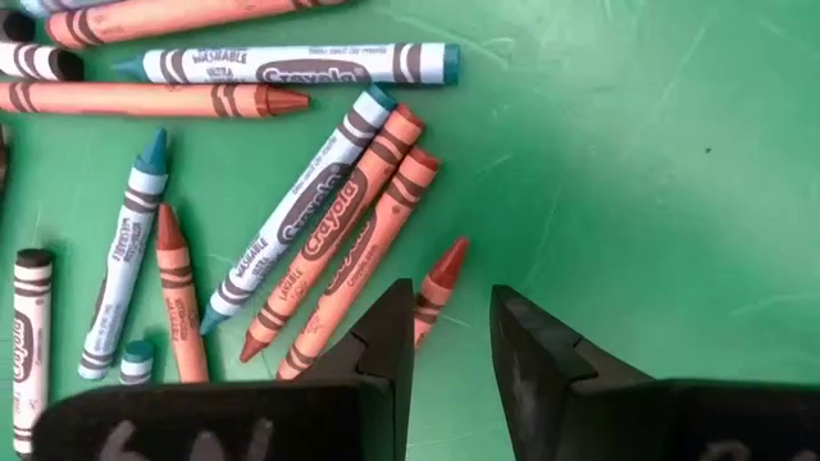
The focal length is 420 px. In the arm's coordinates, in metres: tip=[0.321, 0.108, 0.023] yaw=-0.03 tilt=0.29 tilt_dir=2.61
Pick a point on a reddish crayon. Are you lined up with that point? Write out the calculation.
Reddish crayon: at (436, 284)
Spot straight below the gripper: (456, 298)
Error right in the picture ≈ -0.006 m
Error up in the picture ≈ 0.005 m
Picture right, in the arm's axes = (cos(yaw), sin(yaw)) = (cos(-0.03), sin(-0.03)) = (1.000, -0.030)
Picture up, in the arm's axes = (-sin(yaw), cos(yaw)) = (0.030, 1.000)
Move = error right × picture right + error up × picture up = -0.006 × (1.000, -0.030) + 0.005 × (0.030, 1.000) = (-0.006, 0.005) m
Goal = tip + move = (0.321, 0.108) + (-0.006, 0.005) = (0.315, 0.113) m
Distance to move = √((-0.006)² + 0.005²) = 0.008 m
Lined up (within 0.02 m)? 0.008 < 0.02, so yes
